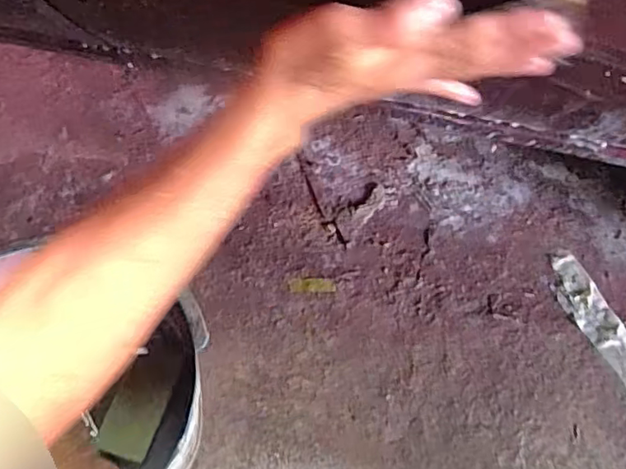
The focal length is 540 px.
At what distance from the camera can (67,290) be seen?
316 mm

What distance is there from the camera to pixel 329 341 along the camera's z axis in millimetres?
717

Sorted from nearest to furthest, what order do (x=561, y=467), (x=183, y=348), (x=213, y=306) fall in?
(x=183, y=348) < (x=561, y=467) < (x=213, y=306)

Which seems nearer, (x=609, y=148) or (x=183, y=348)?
(x=609, y=148)

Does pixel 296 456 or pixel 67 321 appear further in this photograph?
pixel 296 456

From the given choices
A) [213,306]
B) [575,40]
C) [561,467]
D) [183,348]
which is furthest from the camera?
[213,306]

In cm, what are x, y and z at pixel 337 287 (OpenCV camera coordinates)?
(3.5, 6.8, 74.4)

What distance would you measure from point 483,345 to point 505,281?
0.316 feet

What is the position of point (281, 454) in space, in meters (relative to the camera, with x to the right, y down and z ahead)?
(-0.033, 0.244, 0.658)

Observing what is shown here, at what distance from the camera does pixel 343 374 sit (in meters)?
0.700

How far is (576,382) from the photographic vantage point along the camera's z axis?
2.232 feet

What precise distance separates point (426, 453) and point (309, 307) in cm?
22.0

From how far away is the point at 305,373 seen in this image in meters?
0.700

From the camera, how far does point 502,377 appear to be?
0.687 m

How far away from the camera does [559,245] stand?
2.486ft

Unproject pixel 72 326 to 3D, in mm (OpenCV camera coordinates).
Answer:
(-129, 48, 313)

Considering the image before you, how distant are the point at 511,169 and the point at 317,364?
404 millimetres

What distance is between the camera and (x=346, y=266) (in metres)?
0.759

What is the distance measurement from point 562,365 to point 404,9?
55.6cm

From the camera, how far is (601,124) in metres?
0.422

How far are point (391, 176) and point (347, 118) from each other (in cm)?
12.2

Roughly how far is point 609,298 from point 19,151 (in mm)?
871

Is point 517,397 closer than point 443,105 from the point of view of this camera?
No
